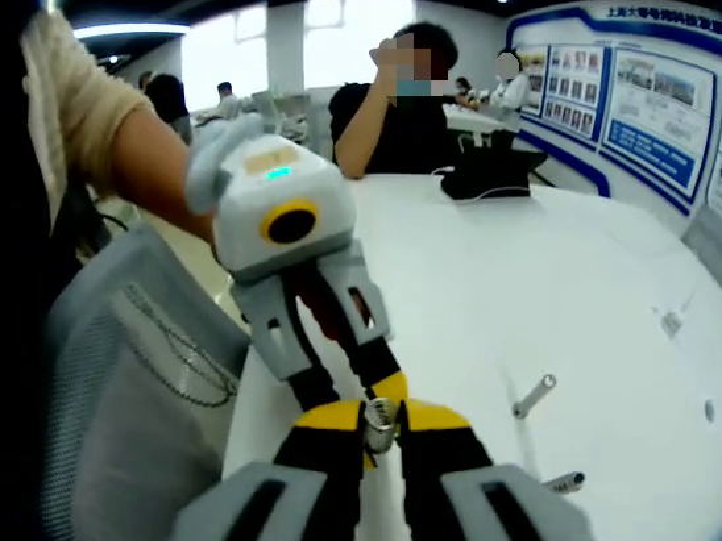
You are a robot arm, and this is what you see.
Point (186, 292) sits 0.21 meters from the camera.
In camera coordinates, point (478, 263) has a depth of 0.36 meters.
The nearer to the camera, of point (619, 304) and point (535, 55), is point (619, 304).
